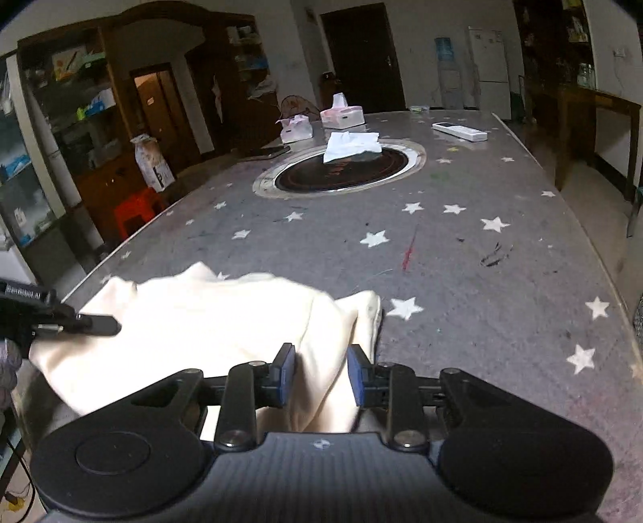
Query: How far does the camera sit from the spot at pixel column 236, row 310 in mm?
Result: 203
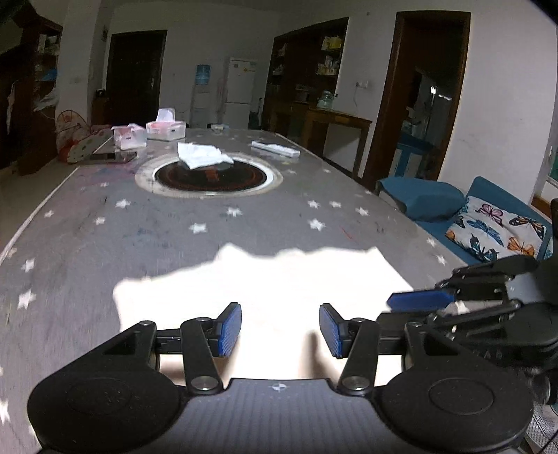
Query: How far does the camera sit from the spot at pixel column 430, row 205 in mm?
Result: 1229
